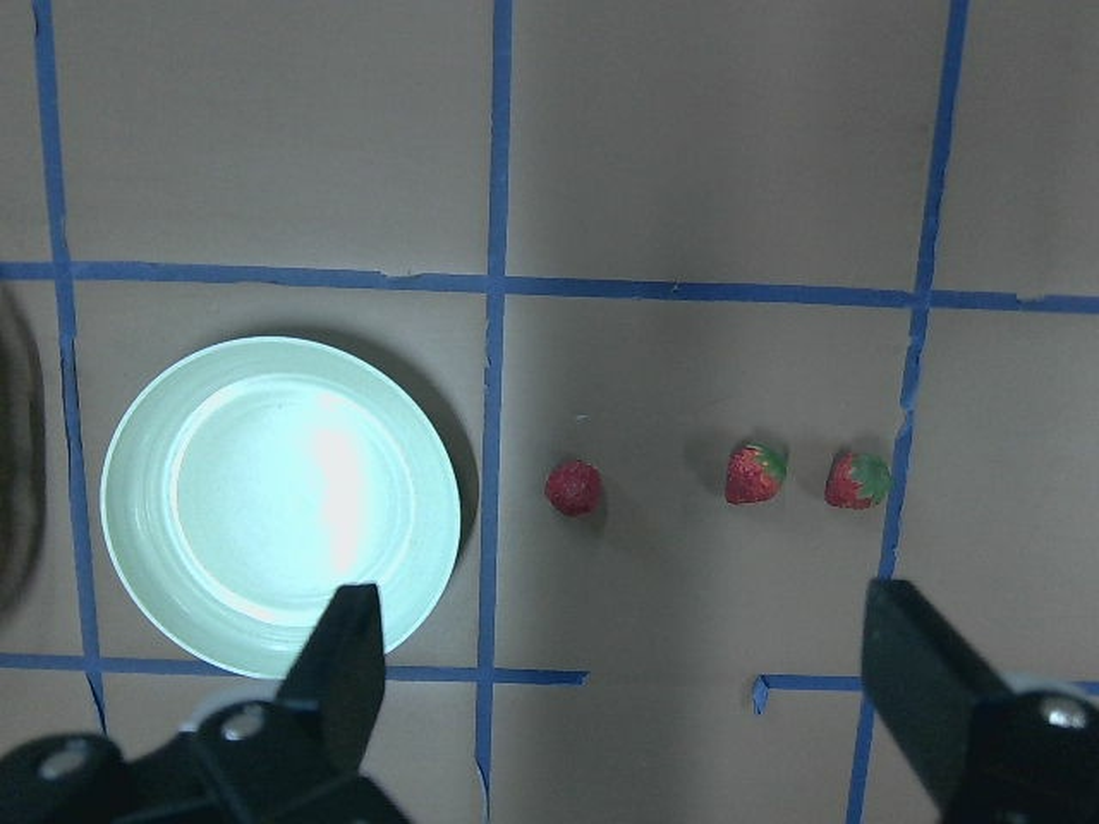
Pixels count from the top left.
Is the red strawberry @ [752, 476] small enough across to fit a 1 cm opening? No
